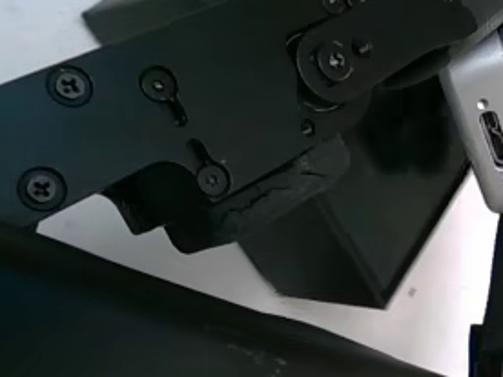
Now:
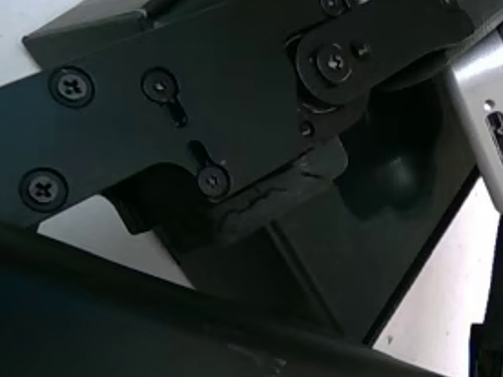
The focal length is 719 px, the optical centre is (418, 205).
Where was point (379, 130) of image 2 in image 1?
[402, 91]
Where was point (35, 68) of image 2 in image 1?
[93, 40]
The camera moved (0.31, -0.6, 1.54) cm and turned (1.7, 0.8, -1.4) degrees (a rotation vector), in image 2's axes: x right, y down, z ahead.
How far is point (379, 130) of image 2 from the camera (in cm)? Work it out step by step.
Match in image 1: (402, 91)
Lens distortion: small
Corrected for the turn = (402, 91) rotated by (-1.7, -0.8, 1.4) degrees = (395, 112)
Parallax in y = 112 - 130 = -18 px
Pixels from centre = 112 - 205 = -93 px
Depth = (focal length * move down - pixels from centre * move ahead) / parallax = (719 * (-0.6) - (-93) * 1.54) / (-18) = (-431.4 - (-143.22)) / (-18) = -288.18 / (-18) = 16.0 cm
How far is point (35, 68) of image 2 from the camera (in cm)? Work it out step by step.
Match in image 1: (93, 40)
Lens distortion: small
Corrected for the turn = (93, 40) rotated by (-1.7, -0.8, 1.4) degrees = (87, 53)
Parallax in x = 87 - 35 = 52 px
Pixels from centre = 87 - 418 = -331 px
Depth = (focal length * move right - pixels from centre * move ahead) / parallax = (719 * 0.31 - (-331) * 1.54) / 52 = (222.89 - (-509.74)) / 52 = 732.63 / 52 = 14.1 cm
